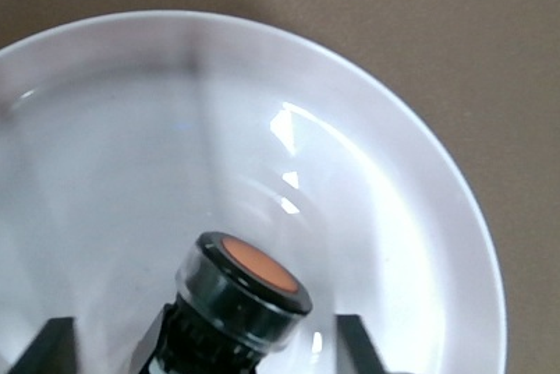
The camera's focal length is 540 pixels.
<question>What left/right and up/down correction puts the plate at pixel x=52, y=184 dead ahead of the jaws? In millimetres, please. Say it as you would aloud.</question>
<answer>left forty-one millimetres and up forty-eight millimetres</answer>
